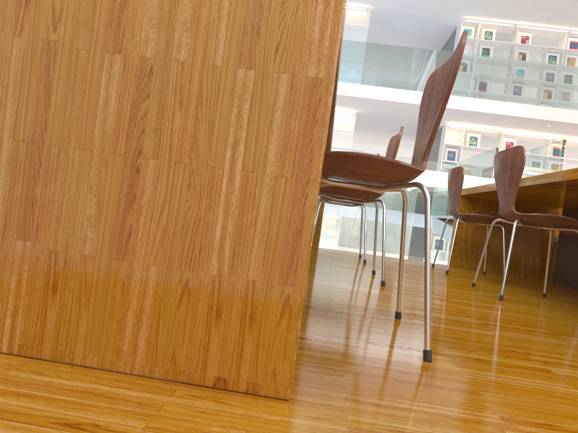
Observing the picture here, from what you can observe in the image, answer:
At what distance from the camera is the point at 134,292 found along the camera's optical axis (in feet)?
2.35

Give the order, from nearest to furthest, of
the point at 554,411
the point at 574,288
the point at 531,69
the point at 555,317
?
the point at 554,411 → the point at 555,317 → the point at 574,288 → the point at 531,69

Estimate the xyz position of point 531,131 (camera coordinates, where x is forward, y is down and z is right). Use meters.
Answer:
(9.37, -1.59, 4.54)

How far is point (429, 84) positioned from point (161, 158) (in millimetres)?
901

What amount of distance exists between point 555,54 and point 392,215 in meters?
7.69

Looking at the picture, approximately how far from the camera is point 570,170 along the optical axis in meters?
2.15

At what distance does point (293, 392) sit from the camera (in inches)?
29.0

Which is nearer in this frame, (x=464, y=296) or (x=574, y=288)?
(x=464, y=296)

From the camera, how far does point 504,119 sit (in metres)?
8.70

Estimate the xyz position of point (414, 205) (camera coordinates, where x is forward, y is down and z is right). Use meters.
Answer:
(3.96, -0.09, 0.99)

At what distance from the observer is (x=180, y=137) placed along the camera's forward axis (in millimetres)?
710

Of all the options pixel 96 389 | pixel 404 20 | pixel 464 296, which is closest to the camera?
pixel 96 389

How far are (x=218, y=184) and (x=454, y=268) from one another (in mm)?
3370

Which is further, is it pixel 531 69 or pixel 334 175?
pixel 531 69

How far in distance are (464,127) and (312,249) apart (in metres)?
6.87

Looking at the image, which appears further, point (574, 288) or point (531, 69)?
point (531, 69)

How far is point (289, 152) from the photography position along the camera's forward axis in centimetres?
70

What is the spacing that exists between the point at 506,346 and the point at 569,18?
9.72 meters

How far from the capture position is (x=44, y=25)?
0.72m

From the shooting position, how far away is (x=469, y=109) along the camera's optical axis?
8431 millimetres

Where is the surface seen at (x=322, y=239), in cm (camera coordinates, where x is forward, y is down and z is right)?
(396, 19, 27)

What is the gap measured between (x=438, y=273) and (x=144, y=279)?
8.70ft

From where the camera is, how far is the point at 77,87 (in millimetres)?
720
